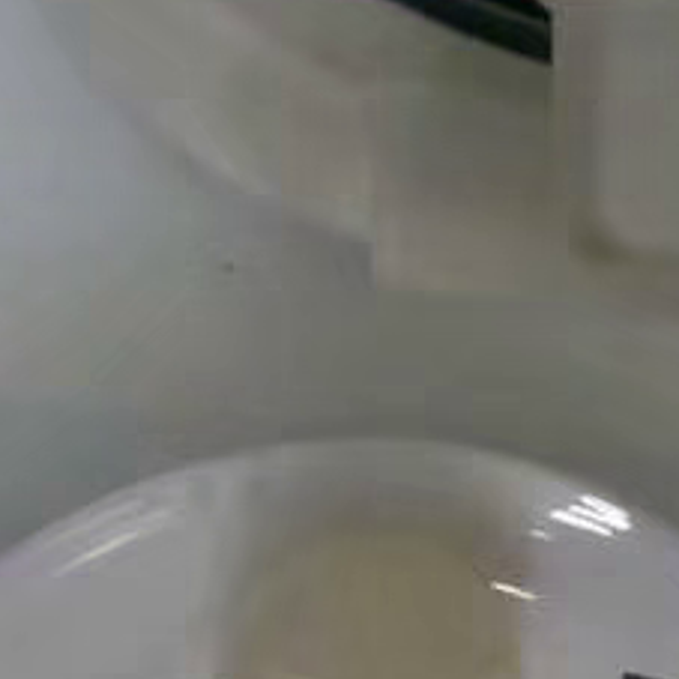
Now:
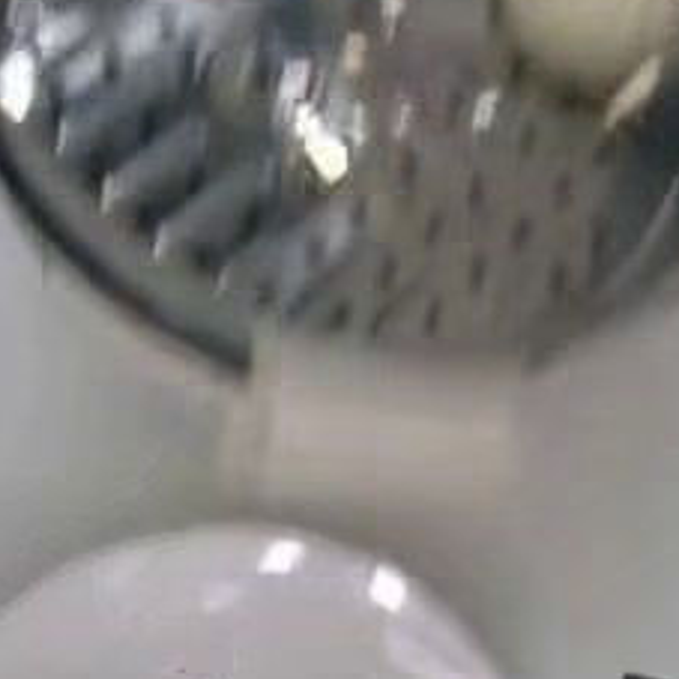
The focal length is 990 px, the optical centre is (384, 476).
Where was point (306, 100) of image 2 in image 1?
out of view
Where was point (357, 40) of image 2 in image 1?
out of view
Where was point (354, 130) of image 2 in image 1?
out of view
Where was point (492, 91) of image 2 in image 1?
out of view
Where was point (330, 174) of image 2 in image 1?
out of view
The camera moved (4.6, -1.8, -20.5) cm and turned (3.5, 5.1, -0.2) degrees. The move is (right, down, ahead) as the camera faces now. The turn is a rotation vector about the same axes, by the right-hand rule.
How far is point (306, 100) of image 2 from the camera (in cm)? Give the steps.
Match in image 1: out of view, so can't triangulate
Depth ≈ 35.1 cm
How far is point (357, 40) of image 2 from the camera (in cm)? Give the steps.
Match in image 1: out of view, so can't triangulate
Depth ≈ 35.7 cm
